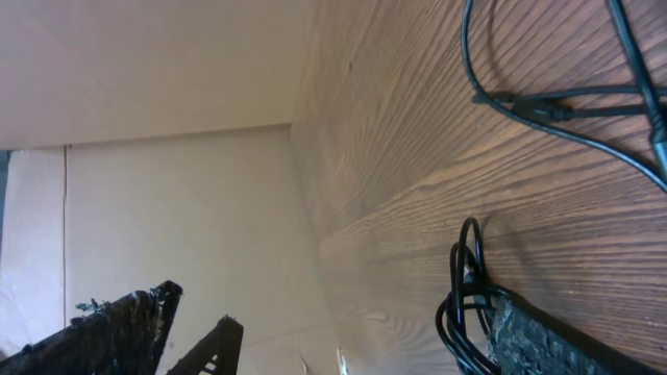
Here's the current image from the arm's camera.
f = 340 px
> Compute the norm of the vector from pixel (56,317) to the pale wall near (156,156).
18.7 inches
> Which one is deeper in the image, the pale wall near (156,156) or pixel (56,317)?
The pale wall near (156,156)
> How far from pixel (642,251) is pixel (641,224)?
0.6 inches
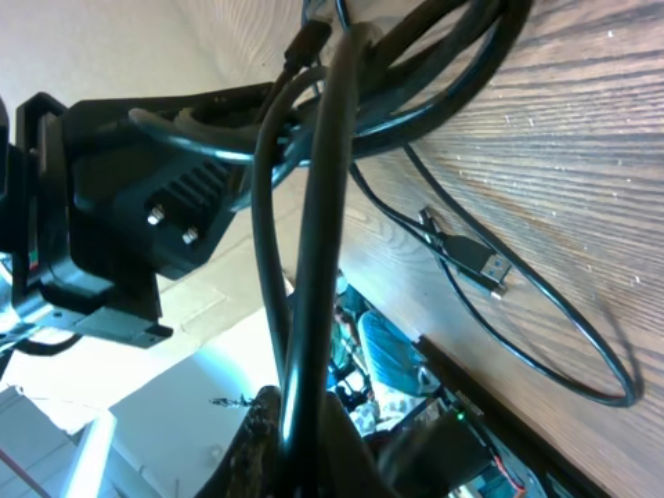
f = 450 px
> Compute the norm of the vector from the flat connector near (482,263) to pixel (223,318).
29.1 inches
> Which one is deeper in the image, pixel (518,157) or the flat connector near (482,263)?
The flat connector near (482,263)
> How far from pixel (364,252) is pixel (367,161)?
9.4 inches
